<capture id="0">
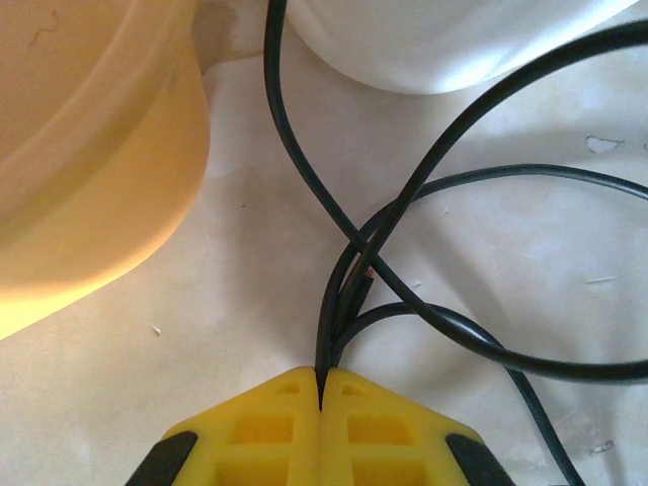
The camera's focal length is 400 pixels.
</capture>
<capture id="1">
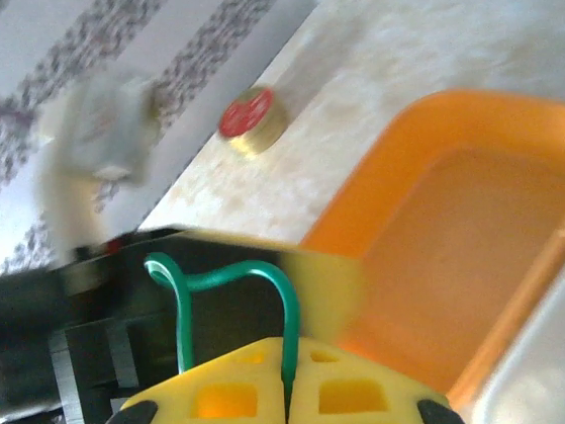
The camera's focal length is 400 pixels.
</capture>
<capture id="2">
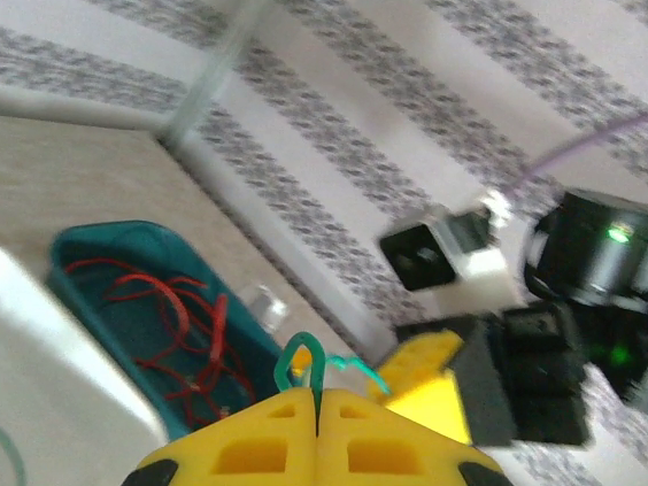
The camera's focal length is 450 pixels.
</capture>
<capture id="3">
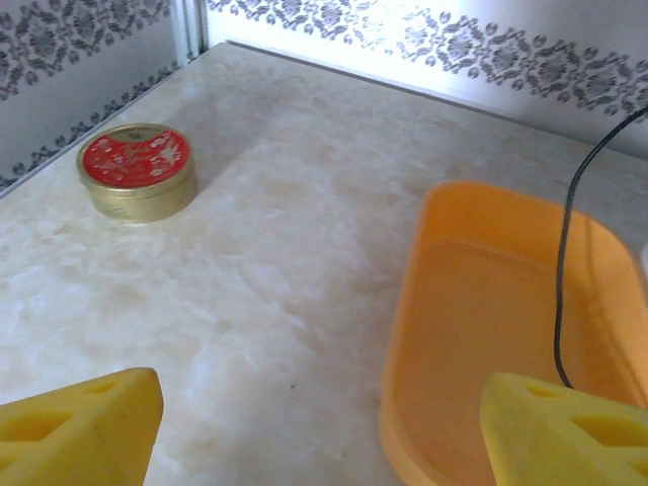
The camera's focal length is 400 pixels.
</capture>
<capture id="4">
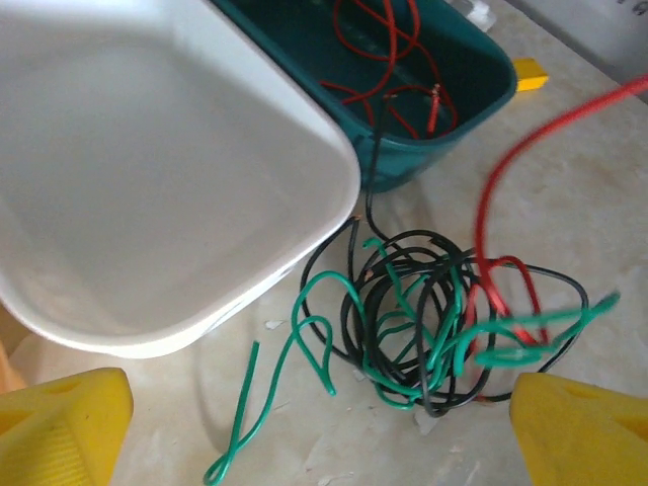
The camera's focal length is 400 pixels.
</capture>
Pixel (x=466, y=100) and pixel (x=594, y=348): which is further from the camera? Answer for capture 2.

Pixel (x=466, y=100).

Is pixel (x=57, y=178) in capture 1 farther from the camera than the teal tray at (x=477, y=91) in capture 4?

No.

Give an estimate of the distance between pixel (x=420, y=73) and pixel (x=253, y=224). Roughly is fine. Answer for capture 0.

Around 57 mm.

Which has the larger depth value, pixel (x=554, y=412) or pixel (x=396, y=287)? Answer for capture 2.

Pixel (x=396, y=287).

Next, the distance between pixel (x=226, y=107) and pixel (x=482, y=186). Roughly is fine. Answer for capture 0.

Around 77 mm.

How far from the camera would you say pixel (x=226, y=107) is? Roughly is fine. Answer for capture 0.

Around 115 mm.

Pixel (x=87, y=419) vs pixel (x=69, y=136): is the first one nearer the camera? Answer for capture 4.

Yes.

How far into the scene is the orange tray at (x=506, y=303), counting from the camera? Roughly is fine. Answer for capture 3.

Around 330 mm.

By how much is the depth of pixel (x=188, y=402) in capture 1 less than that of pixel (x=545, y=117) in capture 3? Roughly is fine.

472 mm.

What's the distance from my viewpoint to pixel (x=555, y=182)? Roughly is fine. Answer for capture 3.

Around 459 mm.

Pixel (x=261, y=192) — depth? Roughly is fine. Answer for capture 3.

Around 394 mm.

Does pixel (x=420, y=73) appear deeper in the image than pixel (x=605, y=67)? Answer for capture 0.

No.

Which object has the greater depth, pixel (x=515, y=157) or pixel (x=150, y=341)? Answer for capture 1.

Pixel (x=515, y=157).

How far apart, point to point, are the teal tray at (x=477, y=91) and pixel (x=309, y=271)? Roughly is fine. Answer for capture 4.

Around 199 mm.

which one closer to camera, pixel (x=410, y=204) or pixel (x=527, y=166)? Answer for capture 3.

Pixel (x=410, y=204).

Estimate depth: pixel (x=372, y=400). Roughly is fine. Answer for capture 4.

Around 211 mm.

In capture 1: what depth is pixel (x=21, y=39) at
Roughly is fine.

Around 510 mm.

